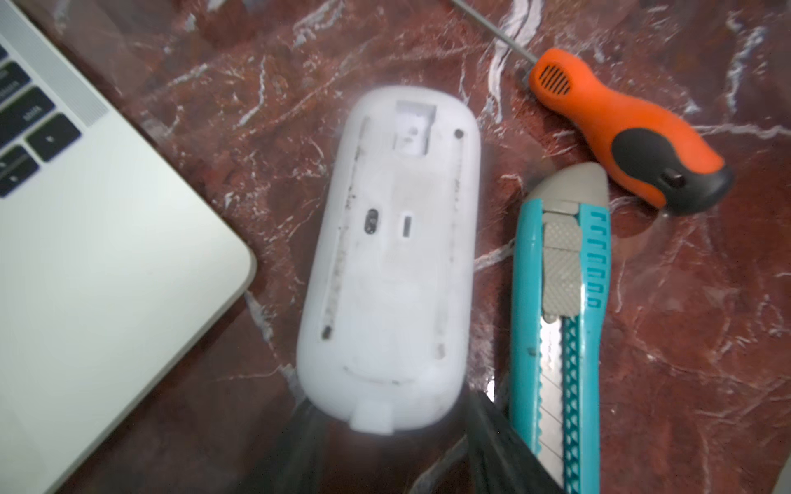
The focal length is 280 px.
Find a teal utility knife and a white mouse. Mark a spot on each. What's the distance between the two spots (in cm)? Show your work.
Teal utility knife: pixel (561, 254), depth ≈ 9.8 cm
White mouse: pixel (388, 301), depth ≈ 8.4 cm
Gap across the image ≈ 6.2 cm
Depth gap = 9.8 − 8.4 = 1.4 cm
Total distance = √(gap across the image² + depth gap²) = √(6.2² + 1.4²) = 6.4 cm
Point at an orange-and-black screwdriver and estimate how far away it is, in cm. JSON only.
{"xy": [649, 150], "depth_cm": 10.2}
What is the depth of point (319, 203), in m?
0.12
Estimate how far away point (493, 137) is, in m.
0.13
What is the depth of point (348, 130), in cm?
10.1
